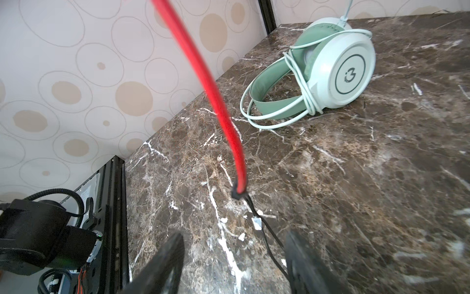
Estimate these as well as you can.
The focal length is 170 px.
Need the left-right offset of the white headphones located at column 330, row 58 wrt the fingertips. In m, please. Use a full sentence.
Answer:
Taken left-right from the claw, the white headphones located at column 330, row 58 is located 0.134 m right.
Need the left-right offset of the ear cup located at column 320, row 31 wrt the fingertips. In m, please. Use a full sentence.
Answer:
Taken left-right from the claw, the ear cup located at column 320, row 31 is located 0.144 m right.
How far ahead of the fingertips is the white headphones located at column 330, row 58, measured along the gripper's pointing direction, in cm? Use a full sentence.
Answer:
Along the tool axis, the white headphones located at column 330, row 58 sits beyond the tool tip by 18.8 cm.
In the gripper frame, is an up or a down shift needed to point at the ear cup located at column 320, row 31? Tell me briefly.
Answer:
Shift up.
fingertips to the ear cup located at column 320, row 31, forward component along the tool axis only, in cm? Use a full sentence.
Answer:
Measured along the approach axis, the fingertips are short of the ear cup located at column 320, row 31 by 25.6 cm.
